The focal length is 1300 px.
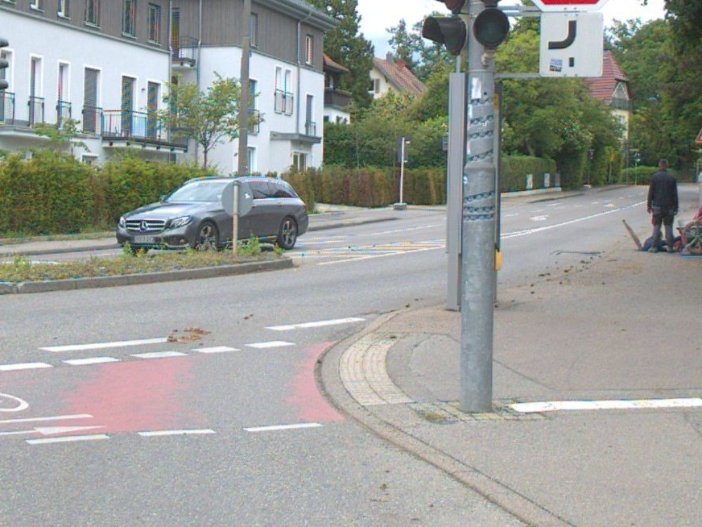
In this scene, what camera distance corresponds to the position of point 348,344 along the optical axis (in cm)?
1256

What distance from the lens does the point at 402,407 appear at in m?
9.22

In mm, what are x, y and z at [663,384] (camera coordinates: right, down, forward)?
(2361, 871, 10130)

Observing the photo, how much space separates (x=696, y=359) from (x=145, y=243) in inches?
452

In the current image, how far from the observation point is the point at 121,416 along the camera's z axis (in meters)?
8.49

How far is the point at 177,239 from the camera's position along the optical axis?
70.9 ft

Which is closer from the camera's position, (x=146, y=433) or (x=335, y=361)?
(x=146, y=433)

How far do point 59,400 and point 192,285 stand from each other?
30.4ft

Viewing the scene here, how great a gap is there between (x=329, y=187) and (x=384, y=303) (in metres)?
41.0

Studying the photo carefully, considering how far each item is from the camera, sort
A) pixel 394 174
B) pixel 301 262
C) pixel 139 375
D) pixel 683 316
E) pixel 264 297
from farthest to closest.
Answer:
pixel 394 174 → pixel 301 262 → pixel 264 297 → pixel 683 316 → pixel 139 375

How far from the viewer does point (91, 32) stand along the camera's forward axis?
46913 millimetres

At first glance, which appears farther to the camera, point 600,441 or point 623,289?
point 623,289

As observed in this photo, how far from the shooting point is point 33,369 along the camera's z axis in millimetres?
10312

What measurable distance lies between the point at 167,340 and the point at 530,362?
3432mm

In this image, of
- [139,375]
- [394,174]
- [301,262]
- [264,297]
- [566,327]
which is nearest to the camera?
[139,375]

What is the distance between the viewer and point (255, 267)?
21.1m

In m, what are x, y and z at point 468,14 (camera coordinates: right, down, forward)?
(0.83, -1.67, 9.10)

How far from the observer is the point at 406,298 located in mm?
17072

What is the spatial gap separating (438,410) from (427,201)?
54.8 metres

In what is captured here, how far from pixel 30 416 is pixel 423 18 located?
370 cm

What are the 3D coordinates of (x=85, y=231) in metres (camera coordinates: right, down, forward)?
(-7.05, -0.79, 34.18)

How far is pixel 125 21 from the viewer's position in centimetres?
5001

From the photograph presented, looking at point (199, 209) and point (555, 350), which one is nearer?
point (555, 350)
